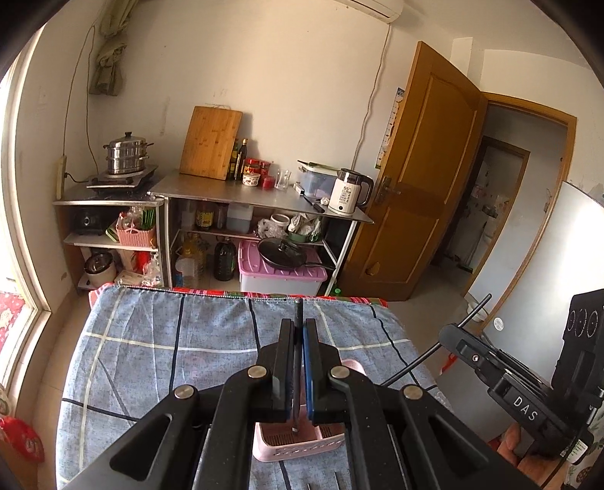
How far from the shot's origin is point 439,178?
139.1 centimetres

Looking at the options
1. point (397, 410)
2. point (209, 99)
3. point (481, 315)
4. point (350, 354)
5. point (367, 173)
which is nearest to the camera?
point (397, 410)

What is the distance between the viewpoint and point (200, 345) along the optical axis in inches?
15.41

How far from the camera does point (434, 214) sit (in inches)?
60.75

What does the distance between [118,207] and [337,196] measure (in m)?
1.217

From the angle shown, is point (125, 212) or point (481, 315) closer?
point (125, 212)

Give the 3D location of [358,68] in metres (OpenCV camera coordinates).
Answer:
(0.380, -1.213, 1.237)

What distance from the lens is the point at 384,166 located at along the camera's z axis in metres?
1.279

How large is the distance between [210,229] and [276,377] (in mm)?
1478

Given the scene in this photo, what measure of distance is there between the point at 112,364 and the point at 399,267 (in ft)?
6.007

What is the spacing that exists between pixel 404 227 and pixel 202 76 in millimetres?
1663

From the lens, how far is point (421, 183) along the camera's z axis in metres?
1.381

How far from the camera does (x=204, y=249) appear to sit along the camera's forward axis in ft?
5.016

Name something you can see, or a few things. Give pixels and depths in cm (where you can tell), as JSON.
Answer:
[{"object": "wooden door", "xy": [413, 176], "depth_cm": 134.1}, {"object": "blue checked cloth", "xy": [168, 341], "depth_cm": 37.2}, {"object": "metal shelf", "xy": [260, 196], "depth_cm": 123.8}, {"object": "pink storage box", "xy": [279, 274], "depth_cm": 132.9}, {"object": "kettle", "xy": [346, 192], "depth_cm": 120.2}, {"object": "thin dark chopstick", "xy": [298, 314]}]

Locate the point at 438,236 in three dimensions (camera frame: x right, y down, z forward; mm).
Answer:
(1096, -90, 1671)

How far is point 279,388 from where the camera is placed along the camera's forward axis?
0.222 ft

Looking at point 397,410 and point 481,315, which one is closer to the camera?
point 397,410

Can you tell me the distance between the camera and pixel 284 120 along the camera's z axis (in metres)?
1.346
